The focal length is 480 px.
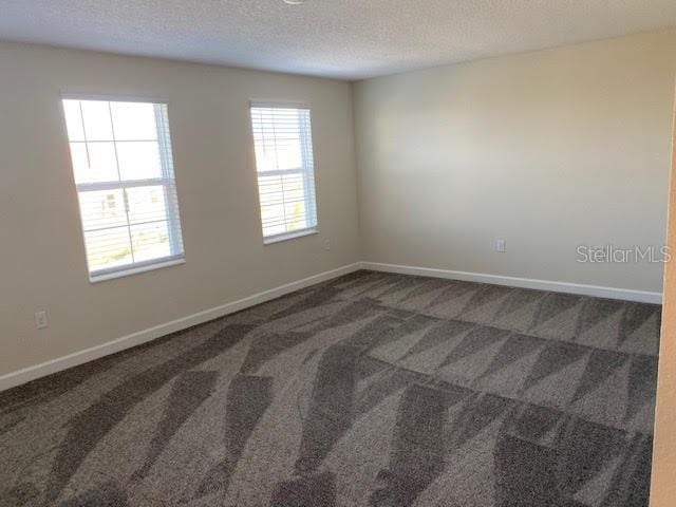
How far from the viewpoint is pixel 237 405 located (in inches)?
113

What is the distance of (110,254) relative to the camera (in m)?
3.79

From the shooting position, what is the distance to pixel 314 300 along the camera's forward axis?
4.88 metres

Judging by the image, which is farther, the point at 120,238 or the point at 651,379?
the point at 120,238

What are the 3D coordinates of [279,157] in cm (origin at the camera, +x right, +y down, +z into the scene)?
(-61, -100, 500)

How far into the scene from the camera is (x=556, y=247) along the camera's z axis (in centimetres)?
459

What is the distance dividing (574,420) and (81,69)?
154 inches

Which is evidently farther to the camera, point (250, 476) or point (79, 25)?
point (79, 25)

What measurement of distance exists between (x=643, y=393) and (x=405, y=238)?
3242 millimetres

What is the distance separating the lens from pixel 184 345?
386 centimetres

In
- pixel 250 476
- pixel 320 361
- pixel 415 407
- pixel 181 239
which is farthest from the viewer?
pixel 181 239

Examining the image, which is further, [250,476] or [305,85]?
[305,85]

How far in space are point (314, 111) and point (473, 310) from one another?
2.72 metres

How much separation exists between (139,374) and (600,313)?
12.1ft

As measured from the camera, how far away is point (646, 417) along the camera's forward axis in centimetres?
250

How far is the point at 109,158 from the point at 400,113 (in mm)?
3097

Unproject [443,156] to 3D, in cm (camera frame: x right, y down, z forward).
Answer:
(113, -104, 516)

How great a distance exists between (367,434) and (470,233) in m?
3.15

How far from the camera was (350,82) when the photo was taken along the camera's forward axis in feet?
18.6

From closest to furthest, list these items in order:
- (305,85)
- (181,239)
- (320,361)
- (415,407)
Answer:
(415,407) < (320,361) < (181,239) < (305,85)

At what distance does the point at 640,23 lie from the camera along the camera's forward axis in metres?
3.54

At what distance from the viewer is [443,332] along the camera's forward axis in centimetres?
383

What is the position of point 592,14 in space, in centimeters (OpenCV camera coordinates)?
(170, -160, 320)
